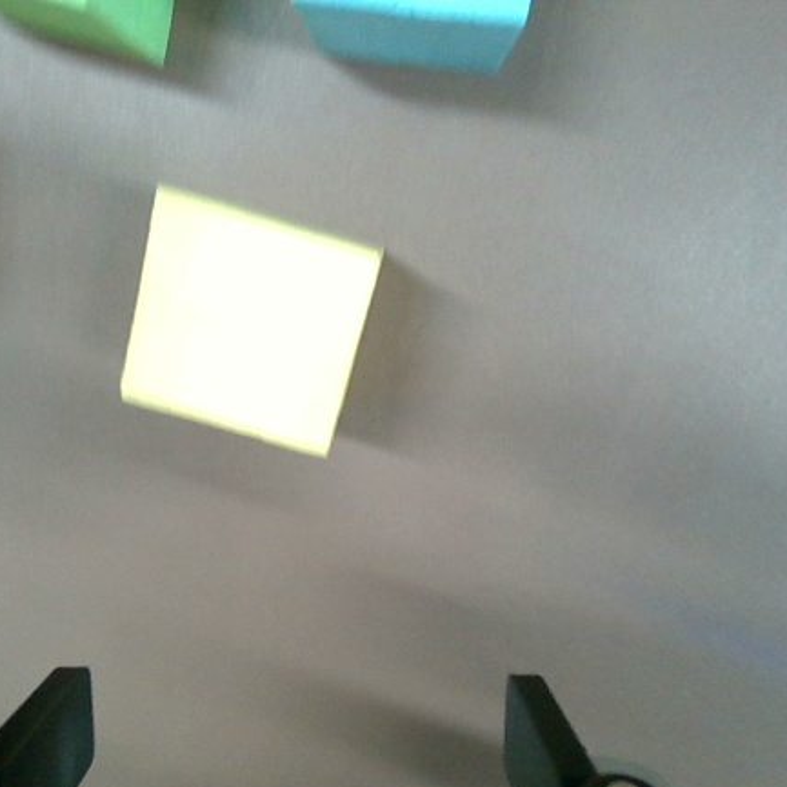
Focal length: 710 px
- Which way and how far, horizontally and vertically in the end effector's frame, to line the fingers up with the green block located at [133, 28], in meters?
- The in-plane displacement from the gripper axis to the green block located at [133, 28] amounts to 0.052 meters left and 0.181 meters up.
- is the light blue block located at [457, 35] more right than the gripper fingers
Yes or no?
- yes
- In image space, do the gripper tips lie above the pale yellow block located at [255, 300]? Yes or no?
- No.
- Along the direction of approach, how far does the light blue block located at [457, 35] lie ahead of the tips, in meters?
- 0.039 meters along the approach axis.
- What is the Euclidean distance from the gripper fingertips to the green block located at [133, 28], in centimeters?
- 19.7 centimeters from the fingertips.
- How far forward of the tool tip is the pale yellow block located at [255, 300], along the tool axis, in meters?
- 0.041 meters.
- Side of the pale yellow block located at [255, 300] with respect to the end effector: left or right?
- Easy: left.
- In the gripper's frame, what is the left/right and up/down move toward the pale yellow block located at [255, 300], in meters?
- Move the gripper 0.014 meters left and 0.099 meters up.
